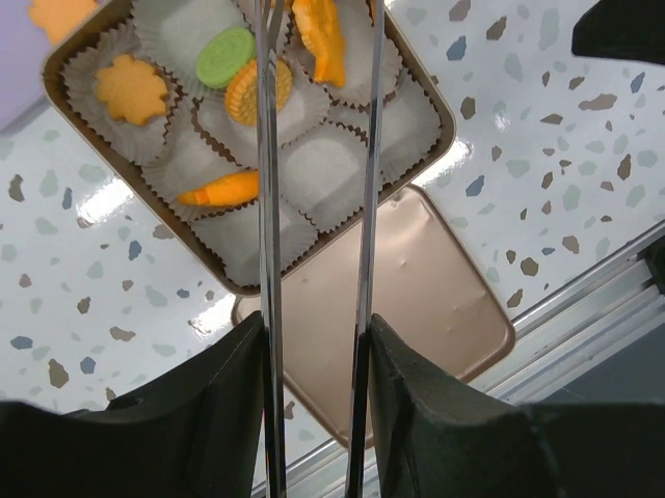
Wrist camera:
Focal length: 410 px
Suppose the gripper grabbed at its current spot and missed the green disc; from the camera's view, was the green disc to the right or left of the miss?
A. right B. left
B
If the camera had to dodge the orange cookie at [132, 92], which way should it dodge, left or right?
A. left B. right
B
